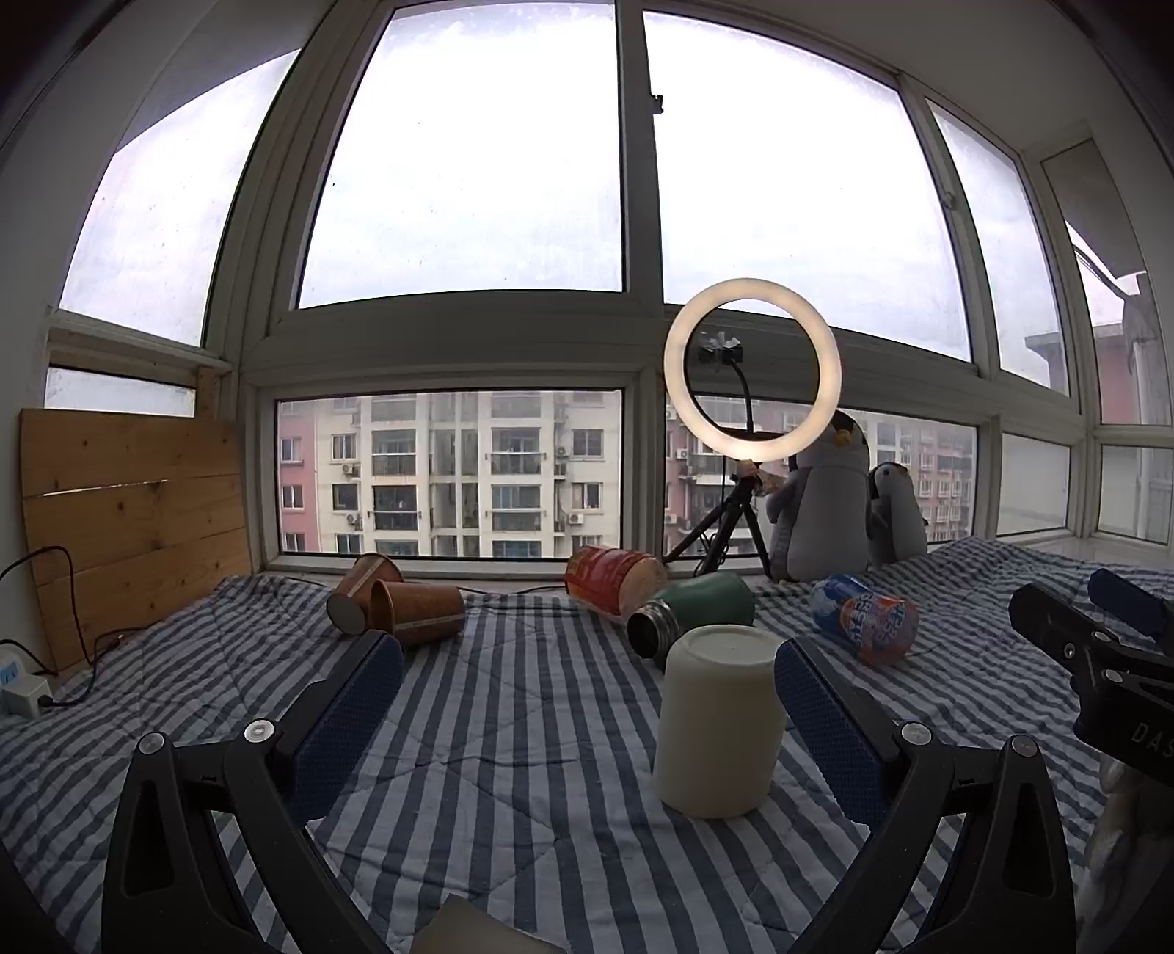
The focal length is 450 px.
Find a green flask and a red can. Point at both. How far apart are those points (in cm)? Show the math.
Green flask: pixel (694, 613), depth ≈ 39.8 cm
Red can: pixel (613, 580), depth ≈ 48.2 cm
Gap in the image plane ≈ 7.2 cm
Depth gap = 48.2 - 39.8 = 8.4 cm
Total distance = sqrt(gap in the image plane^2 + depth gap^2) = sqrt(7.2^2 + 8.4^2) = 11.1 cm
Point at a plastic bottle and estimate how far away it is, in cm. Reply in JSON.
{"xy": [866, 621], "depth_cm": 36.2}
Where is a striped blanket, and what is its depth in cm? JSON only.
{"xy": [514, 734], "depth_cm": 28.6}
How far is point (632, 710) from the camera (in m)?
0.323
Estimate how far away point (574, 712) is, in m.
0.320
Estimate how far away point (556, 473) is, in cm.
75.6
